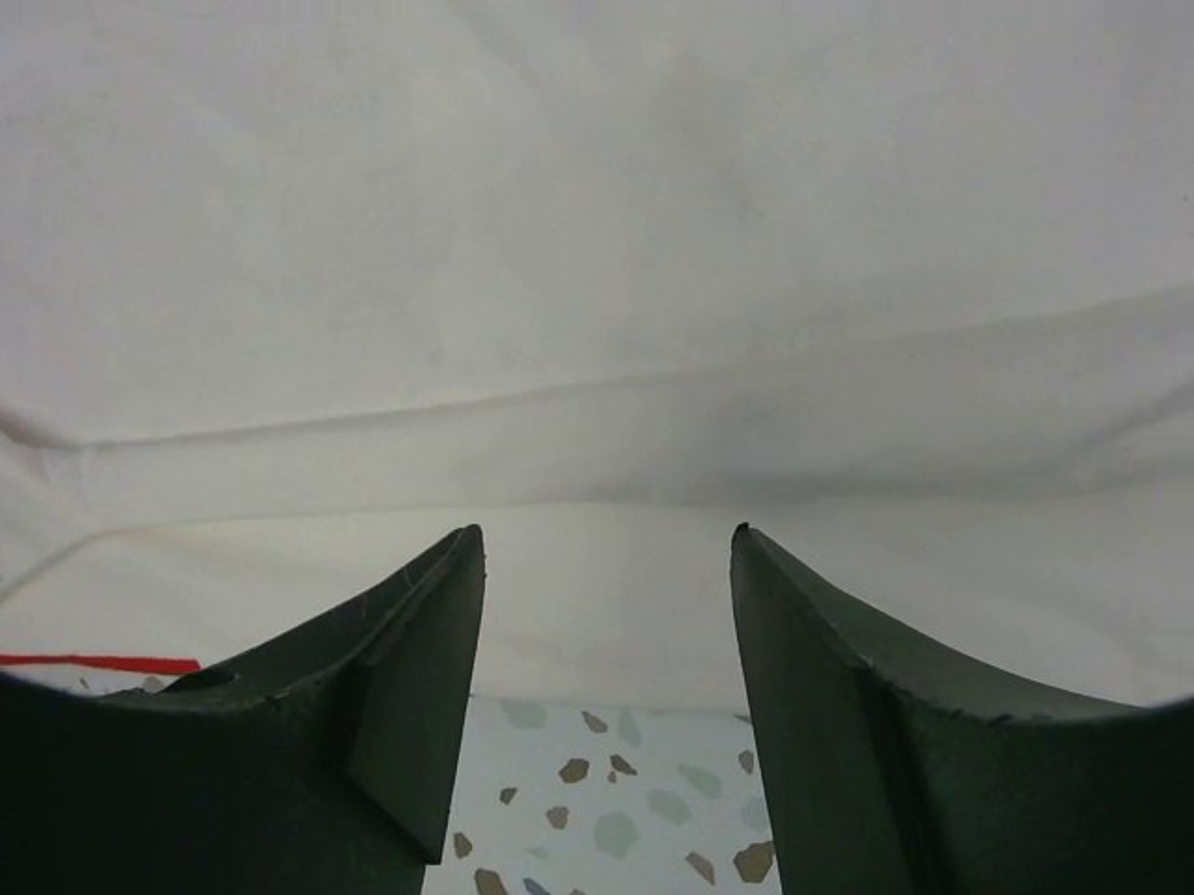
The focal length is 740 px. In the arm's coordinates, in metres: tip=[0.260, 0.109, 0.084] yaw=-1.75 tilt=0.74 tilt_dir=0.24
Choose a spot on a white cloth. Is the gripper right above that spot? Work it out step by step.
White cloth: at (616, 280)
Where the gripper would land: (694, 469)
Offset right in the picture ≈ -0.023 m
Offset up in the picture ≈ 0.055 m
Picture right, in the arm's axes = (cos(yaw), sin(yaw)) = (cos(-1.75), sin(-1.75)) = (-0.178, -0.984)
Picture up, in the arm's axes = (-sin(yaw), cos(yaw)) = (0.984, -0.178)
Move = offset right · picture right + offset up · picture up = -0.023 · (-0.178, -0.984) + 0.055 · (0.984, -0.178) = (0.058, 0.013) m
Goal = tip + move = (0.260, 0.109) + (0.058, 0.013) = (0.318, 0.122) m
Length of the move = √(0.058² + 0.013²) = 0.059 m
Lined up (within 0.02 m)? 0.059 ≥ 0.02, so no
